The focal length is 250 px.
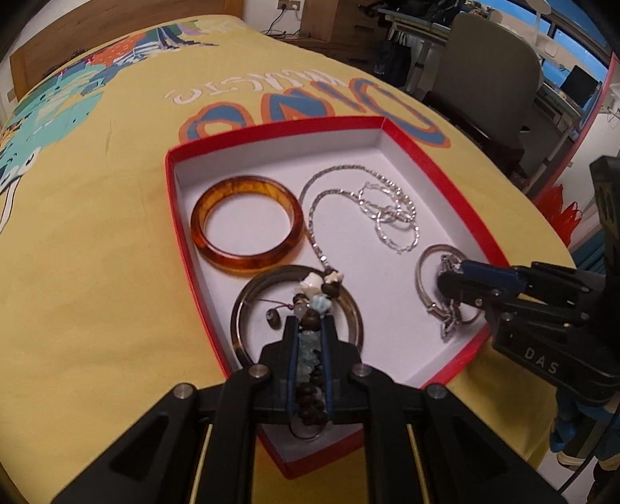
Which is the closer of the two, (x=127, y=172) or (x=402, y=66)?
(x=127, y=172)

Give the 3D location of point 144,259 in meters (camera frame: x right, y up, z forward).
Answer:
(-0.108, -0.004, 0.133)

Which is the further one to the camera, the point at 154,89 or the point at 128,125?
the point at 154,89

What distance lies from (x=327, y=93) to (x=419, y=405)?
35.7cm

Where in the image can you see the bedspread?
[92,250]

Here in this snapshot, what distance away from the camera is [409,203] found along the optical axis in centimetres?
19.8

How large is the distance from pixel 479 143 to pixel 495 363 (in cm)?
87.6

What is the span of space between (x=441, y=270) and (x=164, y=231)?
20.5 centimetres

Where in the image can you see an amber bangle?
(245, 180)

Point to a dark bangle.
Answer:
(234, 318)

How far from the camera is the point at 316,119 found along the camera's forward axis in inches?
7.22

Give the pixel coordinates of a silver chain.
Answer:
(311,219)

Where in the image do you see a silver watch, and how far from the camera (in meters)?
[448, 329], 0.146 meters

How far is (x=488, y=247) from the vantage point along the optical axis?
0.160 m

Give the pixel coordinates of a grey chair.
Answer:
(490, 73)

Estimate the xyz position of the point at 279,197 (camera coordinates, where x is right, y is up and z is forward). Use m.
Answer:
(-0.022, 0.039, 0.174)

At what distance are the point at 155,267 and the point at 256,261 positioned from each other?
2.62 inches

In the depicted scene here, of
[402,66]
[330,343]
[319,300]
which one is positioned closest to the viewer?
[330,343]

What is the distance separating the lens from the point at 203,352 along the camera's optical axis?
4.56 inches

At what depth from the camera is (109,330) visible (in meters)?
0.107

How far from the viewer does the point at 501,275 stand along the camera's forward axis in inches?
5.20

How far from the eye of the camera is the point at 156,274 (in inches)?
5.14

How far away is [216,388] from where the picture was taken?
0.070 meters
